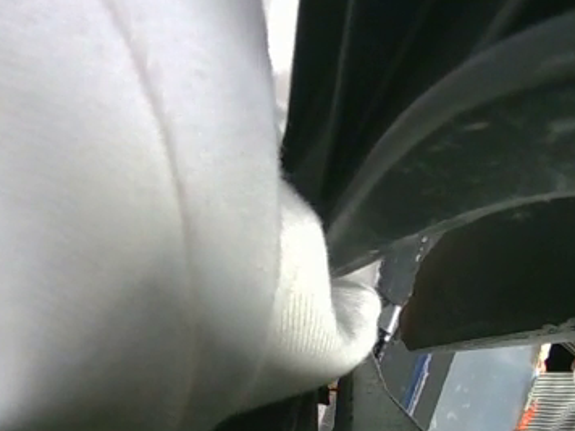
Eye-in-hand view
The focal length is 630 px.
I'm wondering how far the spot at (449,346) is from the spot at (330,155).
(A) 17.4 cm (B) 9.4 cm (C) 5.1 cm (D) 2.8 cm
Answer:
C
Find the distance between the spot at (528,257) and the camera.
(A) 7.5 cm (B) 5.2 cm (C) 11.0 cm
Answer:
C
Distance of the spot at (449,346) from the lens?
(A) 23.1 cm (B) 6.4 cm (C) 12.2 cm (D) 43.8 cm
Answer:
C
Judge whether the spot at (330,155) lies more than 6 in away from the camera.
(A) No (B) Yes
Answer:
A
